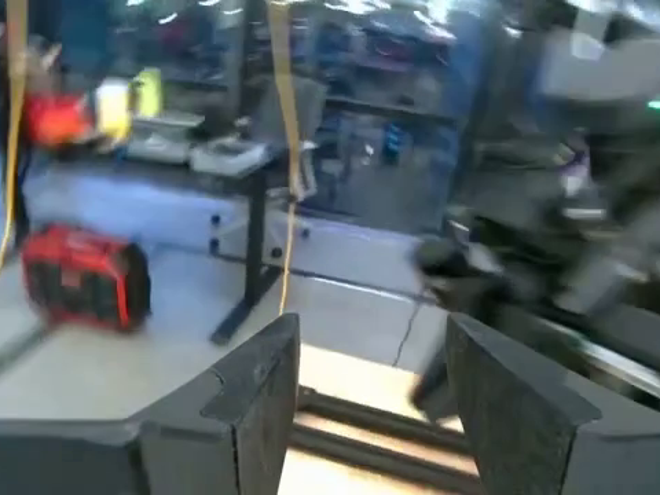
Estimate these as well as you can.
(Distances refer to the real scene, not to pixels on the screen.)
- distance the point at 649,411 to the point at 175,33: 326 centimeters
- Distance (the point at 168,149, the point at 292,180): 88 centimeters
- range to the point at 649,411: 6 centimeters
